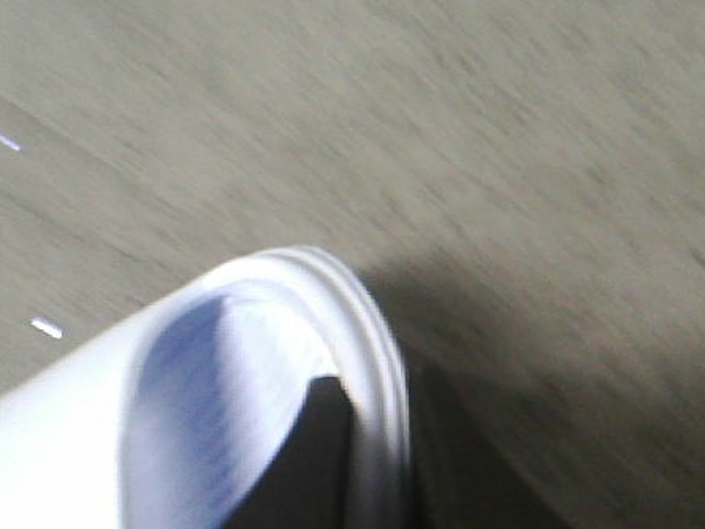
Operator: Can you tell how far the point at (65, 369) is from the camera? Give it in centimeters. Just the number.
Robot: 23.1
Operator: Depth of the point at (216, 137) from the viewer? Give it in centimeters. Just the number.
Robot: 28.3
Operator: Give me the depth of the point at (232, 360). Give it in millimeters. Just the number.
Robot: 171
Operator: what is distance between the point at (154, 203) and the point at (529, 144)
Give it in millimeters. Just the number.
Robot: 149
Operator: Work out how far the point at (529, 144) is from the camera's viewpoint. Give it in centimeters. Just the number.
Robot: 20.0
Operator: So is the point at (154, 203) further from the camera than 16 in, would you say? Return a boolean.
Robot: false
